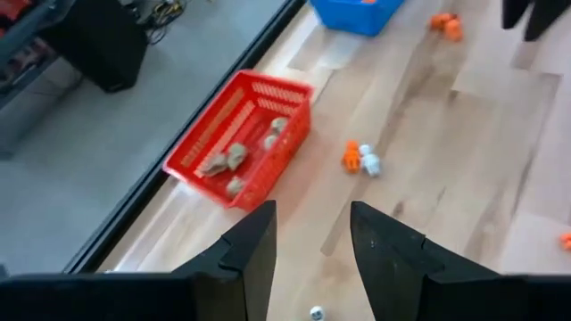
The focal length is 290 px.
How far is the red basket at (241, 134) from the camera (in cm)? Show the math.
Physical size ~ 11.8 cm
Opposite edges: (207, 108), (289, 163)
Apparent size = sqrt((289 - 207)**2 + (163 - 108)**2) = 99 px
Distance from the camera = focal length * physical size / apparent size = 290 * 11.8 / 99 = 34.6 cm
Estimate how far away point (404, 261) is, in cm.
6.6
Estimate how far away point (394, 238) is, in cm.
7.5
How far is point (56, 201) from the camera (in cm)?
180.4
